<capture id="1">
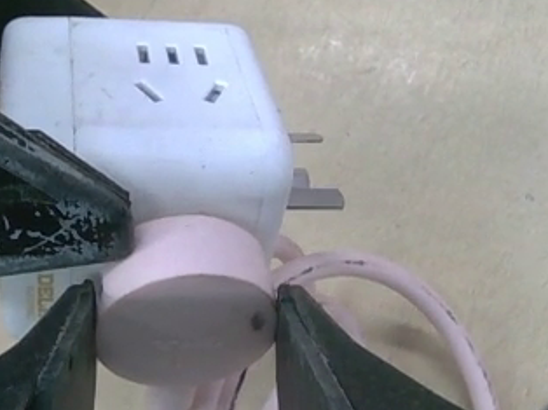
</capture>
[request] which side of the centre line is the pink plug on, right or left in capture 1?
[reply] left
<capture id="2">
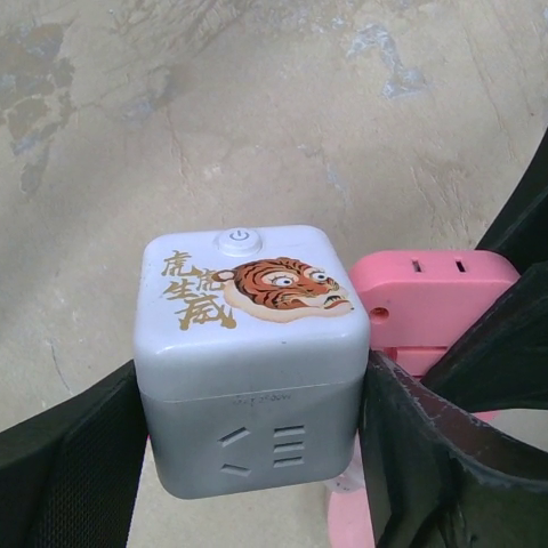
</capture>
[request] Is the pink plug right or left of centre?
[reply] right
